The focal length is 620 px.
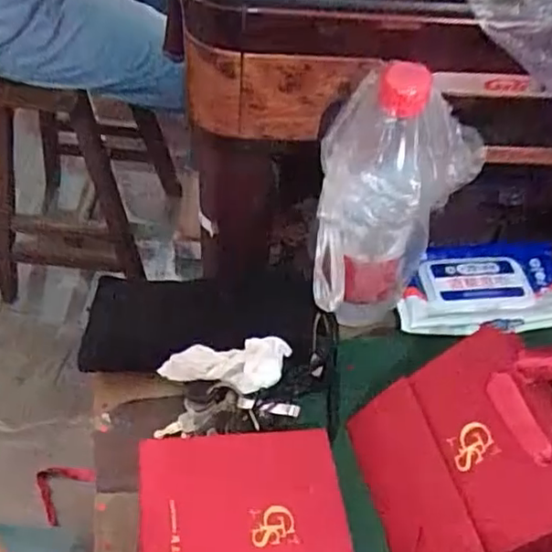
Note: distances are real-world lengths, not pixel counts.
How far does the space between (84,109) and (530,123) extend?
2.225ft

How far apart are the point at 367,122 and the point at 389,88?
0.083 ft

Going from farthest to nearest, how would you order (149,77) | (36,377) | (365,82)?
(36,377) > (149,77) > (365,82)

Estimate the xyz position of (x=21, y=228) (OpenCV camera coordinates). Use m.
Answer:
(-0.430, -0.076, 1.044)

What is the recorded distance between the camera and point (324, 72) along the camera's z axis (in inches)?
17.65

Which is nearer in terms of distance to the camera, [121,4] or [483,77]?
[483,77]

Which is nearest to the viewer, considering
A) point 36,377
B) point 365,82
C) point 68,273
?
point 365,82

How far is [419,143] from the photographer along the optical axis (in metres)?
0.42

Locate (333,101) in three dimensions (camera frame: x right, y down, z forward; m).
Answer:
(0.038, -0.119, 0.464)

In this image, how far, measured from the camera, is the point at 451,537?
404 mm

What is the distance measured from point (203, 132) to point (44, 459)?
2.254 feet

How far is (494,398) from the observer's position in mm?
410

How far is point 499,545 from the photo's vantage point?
1.223 feet

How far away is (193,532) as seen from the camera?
15.58 inches

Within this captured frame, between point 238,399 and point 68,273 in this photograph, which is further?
point 68,273

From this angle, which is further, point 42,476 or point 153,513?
point 42,476

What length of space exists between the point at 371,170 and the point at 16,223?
0.79m

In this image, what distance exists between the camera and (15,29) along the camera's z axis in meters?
0.82

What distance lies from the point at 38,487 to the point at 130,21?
2.305 ft

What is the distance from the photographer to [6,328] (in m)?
1.12

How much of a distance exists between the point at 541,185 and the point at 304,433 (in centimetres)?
28.0

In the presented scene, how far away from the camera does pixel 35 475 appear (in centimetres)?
95.3

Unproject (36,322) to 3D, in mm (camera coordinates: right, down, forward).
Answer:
(-444, 87, 1125)
